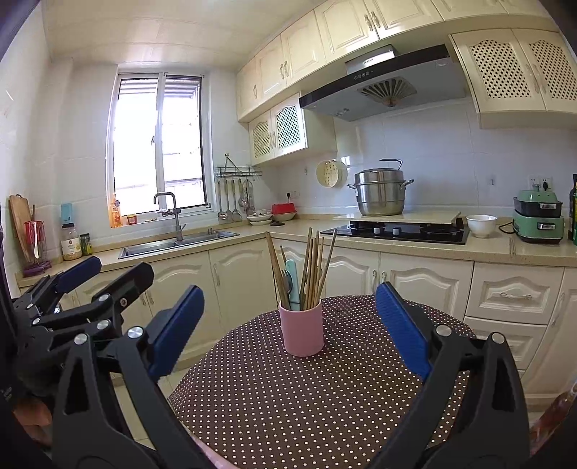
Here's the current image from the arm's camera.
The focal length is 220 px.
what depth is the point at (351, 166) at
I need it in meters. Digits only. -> 1.498
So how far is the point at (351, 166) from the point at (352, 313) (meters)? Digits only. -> 1.207
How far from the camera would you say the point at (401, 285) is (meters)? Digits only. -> 0.781
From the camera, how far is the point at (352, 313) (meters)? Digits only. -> 0.505
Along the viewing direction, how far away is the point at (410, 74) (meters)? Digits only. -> 0.695
